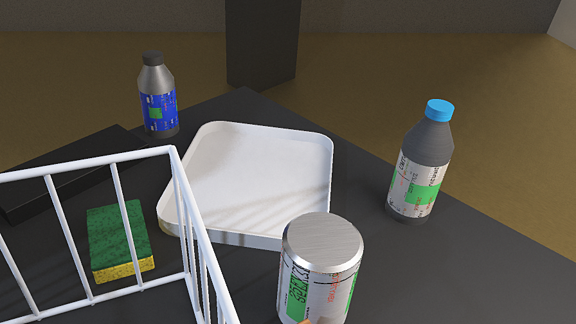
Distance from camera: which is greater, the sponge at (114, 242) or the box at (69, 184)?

The box

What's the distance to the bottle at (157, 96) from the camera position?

0.628 m

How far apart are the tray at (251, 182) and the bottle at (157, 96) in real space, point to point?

0.195 m

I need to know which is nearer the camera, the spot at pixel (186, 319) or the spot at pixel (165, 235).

The spot at pixel (186, 319)

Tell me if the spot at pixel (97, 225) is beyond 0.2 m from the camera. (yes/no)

Yes

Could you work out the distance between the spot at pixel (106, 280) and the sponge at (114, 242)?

0.041 m

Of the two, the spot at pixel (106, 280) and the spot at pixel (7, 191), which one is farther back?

The spot at pixel (7, 191)

